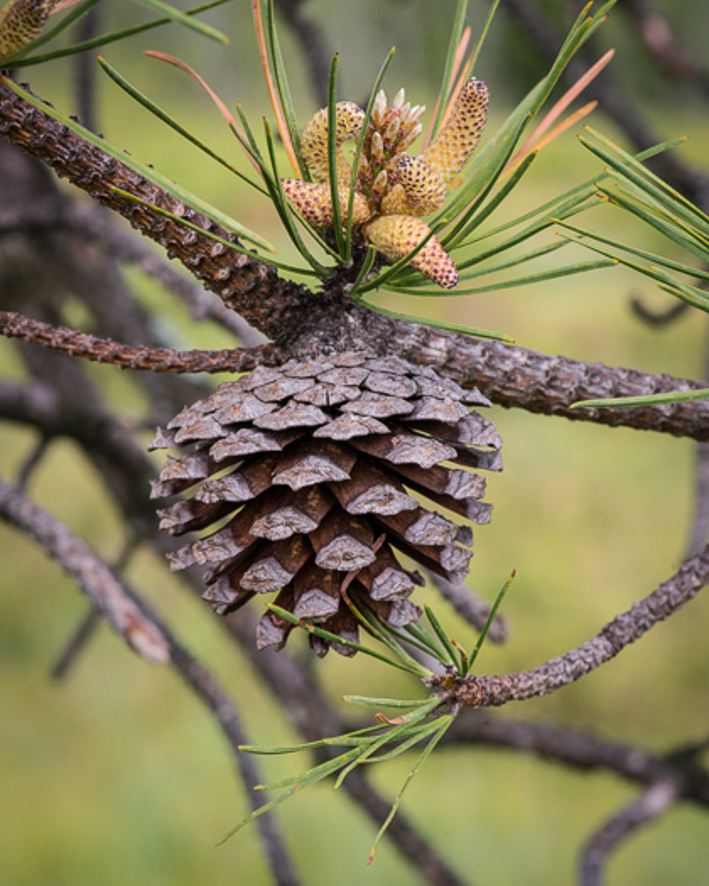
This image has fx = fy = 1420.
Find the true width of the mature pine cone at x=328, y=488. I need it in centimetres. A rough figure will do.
6 cm
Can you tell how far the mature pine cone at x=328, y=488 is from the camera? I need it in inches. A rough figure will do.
9 in
